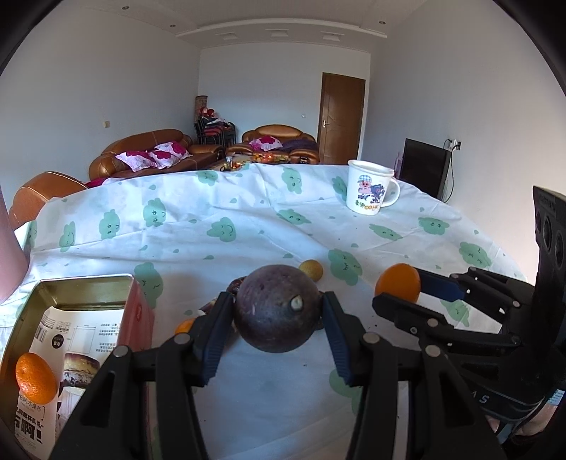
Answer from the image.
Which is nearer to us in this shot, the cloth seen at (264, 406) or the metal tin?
cloth
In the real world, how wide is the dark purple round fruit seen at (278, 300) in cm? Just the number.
4
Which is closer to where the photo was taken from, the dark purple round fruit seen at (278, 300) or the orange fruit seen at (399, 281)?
dark purple round fruit
